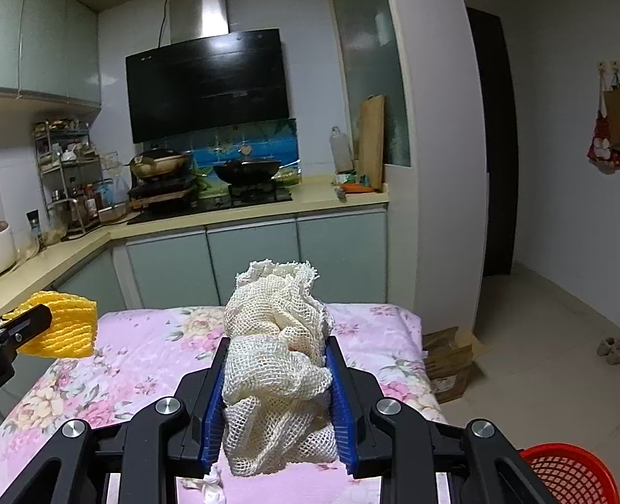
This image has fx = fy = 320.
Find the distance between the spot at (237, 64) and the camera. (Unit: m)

1.409 m

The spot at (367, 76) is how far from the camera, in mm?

1269 mm

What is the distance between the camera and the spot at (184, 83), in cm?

139.3 cm

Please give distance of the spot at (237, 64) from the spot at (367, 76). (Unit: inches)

26.2 in

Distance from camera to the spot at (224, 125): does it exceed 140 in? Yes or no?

no

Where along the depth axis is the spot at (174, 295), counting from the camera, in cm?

128.3 cm

